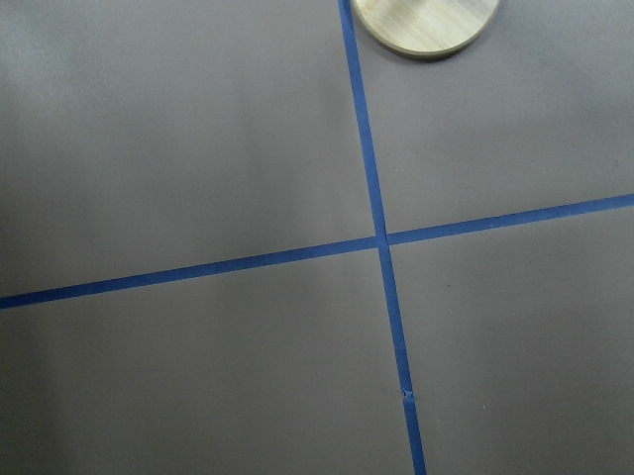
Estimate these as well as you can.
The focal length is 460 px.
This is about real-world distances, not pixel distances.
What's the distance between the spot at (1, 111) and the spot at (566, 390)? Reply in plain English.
Looks like 53.7 centimetres.
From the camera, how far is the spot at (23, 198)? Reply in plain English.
Around 39.5 centimetres.
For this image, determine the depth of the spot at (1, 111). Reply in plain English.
I'd estimate 39.4 centimetres.
